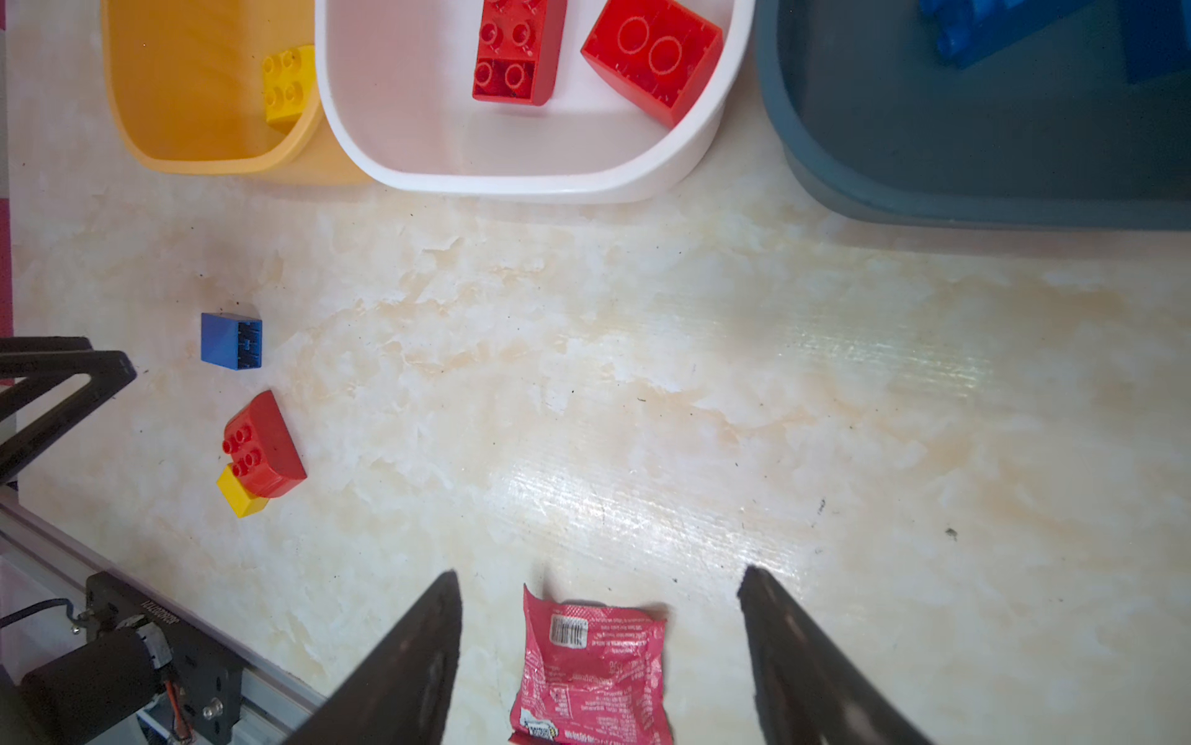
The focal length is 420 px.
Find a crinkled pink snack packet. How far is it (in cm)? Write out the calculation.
Position in the image: (589, 699)
Opposite edges: (524, 665), (661, 669)
Size in pixels = √((661 − 524)² + (669 − 665)²) = 137 px
Real size ≈ 6.8 cm
Distance from the camera = focal length × real size / size in pixels = 420 × 6.8 / 137 = 20.8 cm
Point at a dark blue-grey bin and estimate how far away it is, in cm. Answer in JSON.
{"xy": [1027, 141], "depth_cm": 14.4}
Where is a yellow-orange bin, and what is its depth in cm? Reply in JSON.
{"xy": [183, 50], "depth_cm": 23.9}
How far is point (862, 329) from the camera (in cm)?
16.8
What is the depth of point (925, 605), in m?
0.167
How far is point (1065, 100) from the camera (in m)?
0.140
